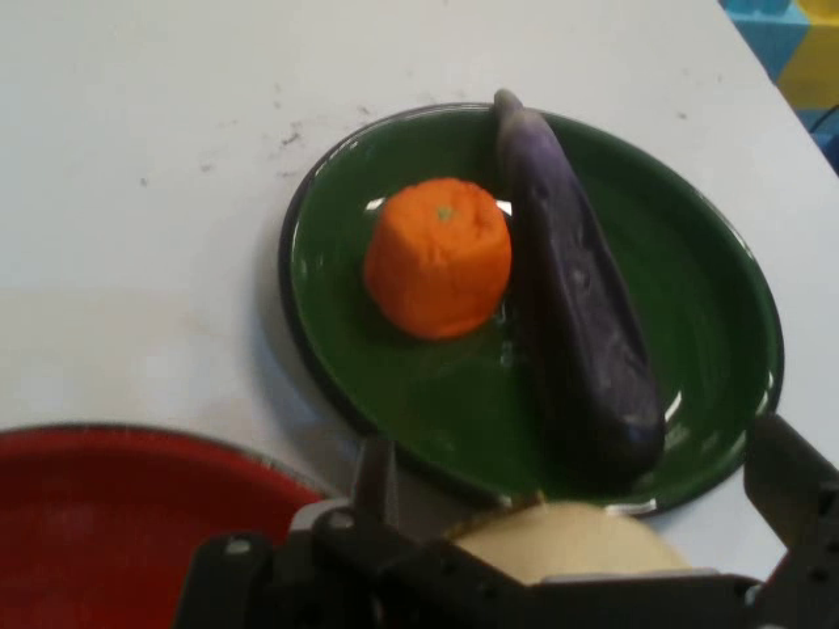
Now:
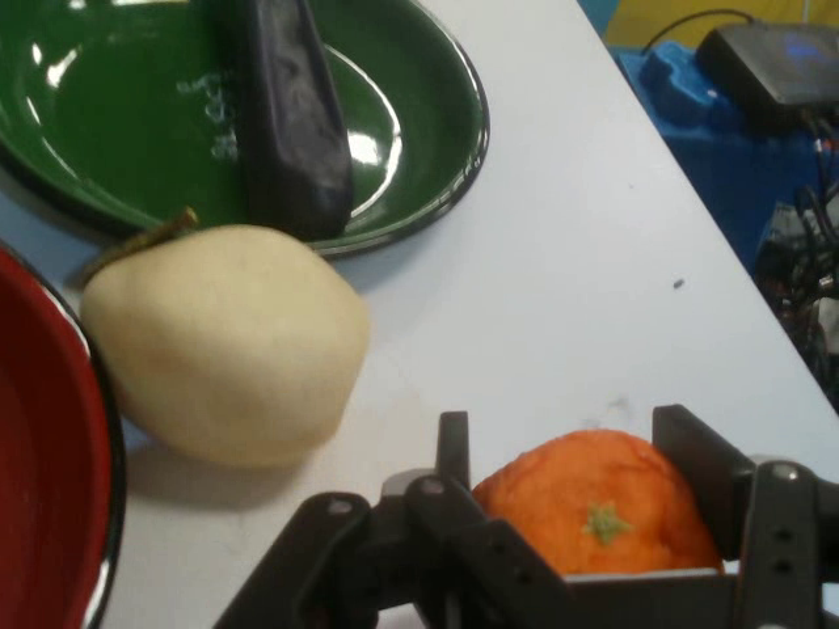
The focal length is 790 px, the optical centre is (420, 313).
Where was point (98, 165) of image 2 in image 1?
[400, 387]
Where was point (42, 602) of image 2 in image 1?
out of view
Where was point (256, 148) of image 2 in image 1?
[560, 379]
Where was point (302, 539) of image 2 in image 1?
on the gripper
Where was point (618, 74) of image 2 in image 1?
out of view
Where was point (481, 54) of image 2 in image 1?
[733, 219]
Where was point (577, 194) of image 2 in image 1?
out of view
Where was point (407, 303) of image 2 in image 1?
[707, 536]
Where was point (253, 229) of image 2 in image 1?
[604, 513]
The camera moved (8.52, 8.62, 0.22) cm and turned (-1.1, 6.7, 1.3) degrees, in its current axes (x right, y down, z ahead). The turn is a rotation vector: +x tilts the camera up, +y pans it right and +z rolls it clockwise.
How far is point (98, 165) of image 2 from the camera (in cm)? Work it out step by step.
In image 1: (400, 387)
Lens distortion: small
Without the rotation = (400, 387) rotated by (1.1, -6.7, -1.3) degrees = (309, 374)
Shift in x = 309 − 98 = 211 px
Pixels from centre = 309 − 420 = -111 px
Depth = (focal length × move right − pixels from centre × move ahead) ÷ shift = (790 × 8.52 − (-111) × 0.22) ÷ 211 = (6730.8 − (-24.42)) ÷ 211 = 6755.22 ÷ 211 = 32.0 cm
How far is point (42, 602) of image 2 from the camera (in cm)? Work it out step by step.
In image 1: out of view, so can't triangulate
Estimated depth ≈ 21.4 cm
